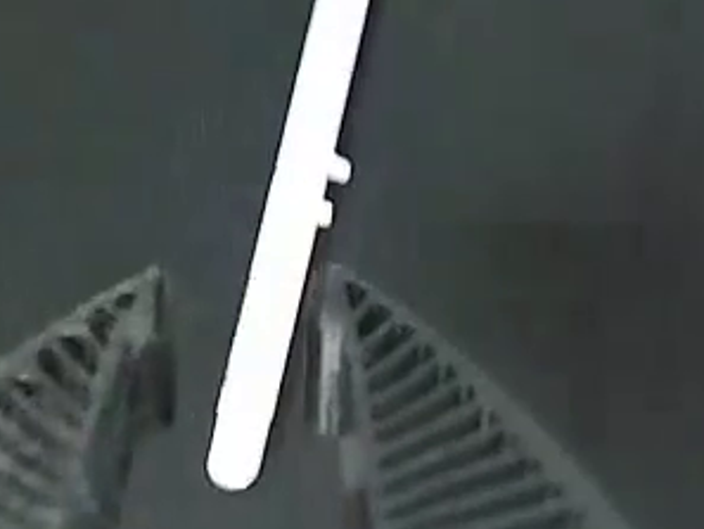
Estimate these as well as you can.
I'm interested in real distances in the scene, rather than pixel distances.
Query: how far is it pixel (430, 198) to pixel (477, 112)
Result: 0.025 m.
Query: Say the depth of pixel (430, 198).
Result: 0.259 m.
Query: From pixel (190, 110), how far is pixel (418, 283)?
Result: 0.067 m.
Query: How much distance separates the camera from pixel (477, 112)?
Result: 0.264 m.
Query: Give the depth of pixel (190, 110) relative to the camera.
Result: 0.250 m.
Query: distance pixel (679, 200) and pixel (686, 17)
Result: 0.047 m.
